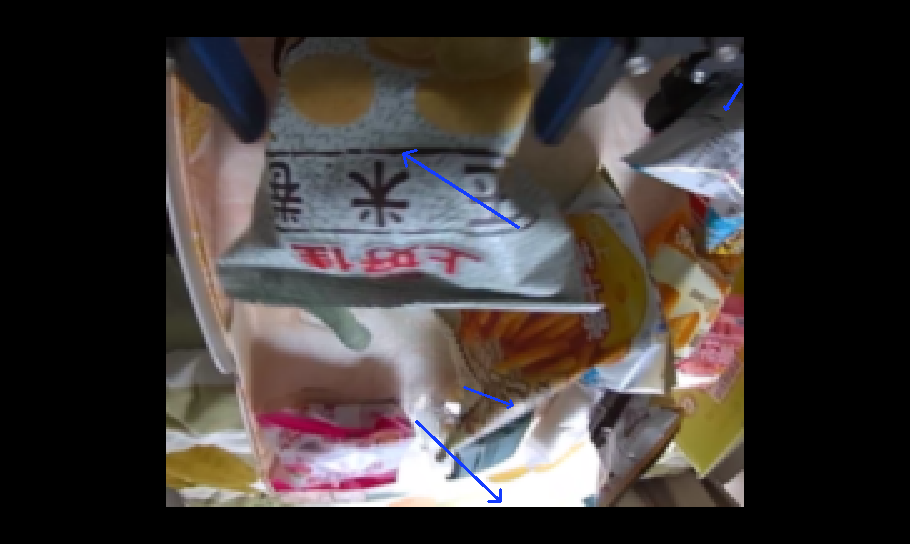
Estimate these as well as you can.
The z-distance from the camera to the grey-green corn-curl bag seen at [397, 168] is 6.3 centimetres.
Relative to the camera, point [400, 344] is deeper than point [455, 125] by 12.6 centimetres.
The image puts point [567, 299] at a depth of 9.2 centimetres.
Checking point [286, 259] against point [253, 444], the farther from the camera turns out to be point [253, 444].
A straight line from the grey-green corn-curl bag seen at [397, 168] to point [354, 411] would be 16.8 centimetres long.
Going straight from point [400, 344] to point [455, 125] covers 14.5 centimetres.
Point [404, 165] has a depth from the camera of 6.3 centimetres.
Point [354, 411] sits 18.9 centimetres from the camera.
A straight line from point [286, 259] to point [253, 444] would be 16.1 centimetres long.
